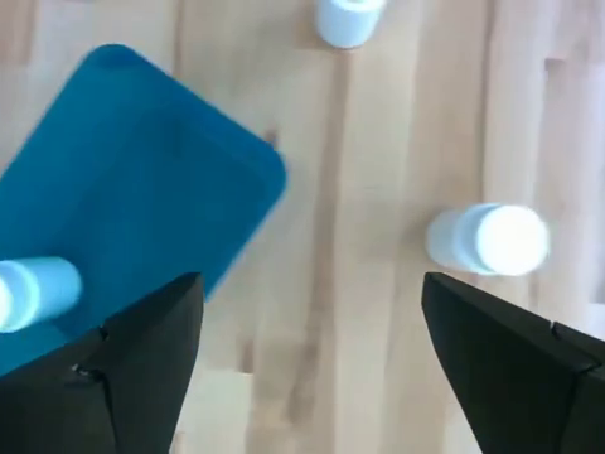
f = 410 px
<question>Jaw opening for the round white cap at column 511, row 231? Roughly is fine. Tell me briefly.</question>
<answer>4cm or so.</answer>
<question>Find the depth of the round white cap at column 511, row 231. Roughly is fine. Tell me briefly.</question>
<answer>Estimated at 20cm.</answer>
